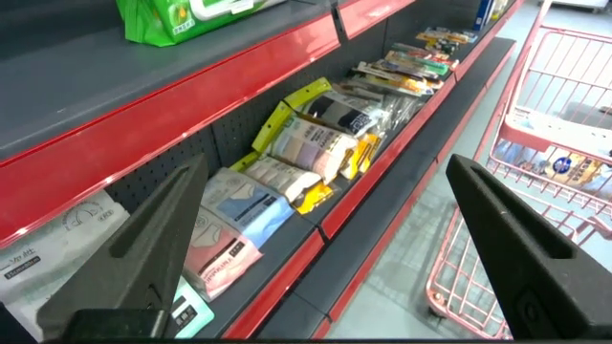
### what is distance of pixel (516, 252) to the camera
around 0.088 m

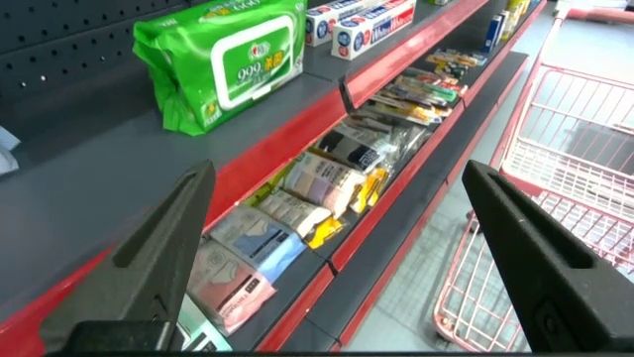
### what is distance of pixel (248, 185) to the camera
around 0.327 m

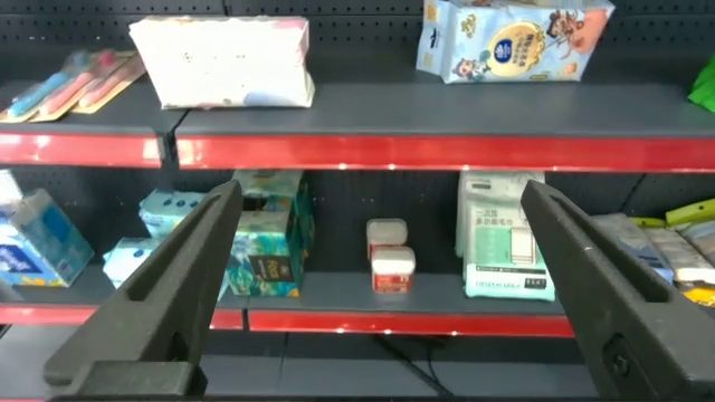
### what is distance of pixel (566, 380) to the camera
around 0.987 m

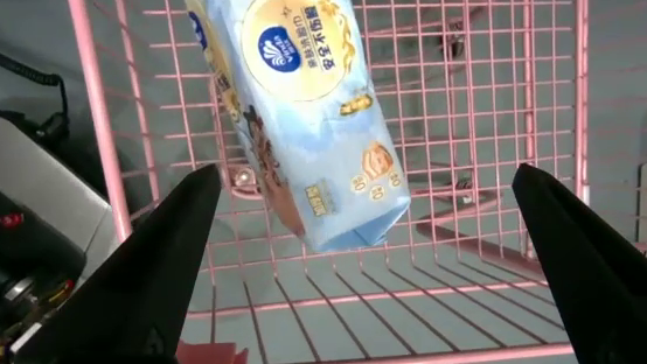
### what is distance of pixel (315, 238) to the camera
around 0.219 m

